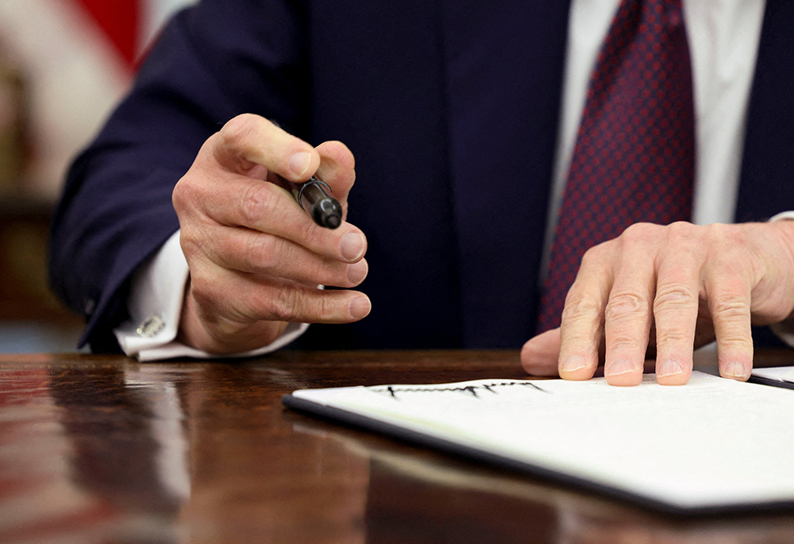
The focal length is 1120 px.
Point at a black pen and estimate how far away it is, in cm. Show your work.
Location: (318, 202)
Opposite edges: (301, 183), (339, 225)
Size in pixels = sqrt((339 - 301)**2 + (225 - 183)**2) = 57 px
Actual size ~ 2.8 cm
Distance from the camera = focal length * actual size / size in pixels = 1120 * 2.8 / 57 = 55.0 cm
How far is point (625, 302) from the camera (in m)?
0.59
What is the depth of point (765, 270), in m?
0.65
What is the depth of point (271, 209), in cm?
59.5
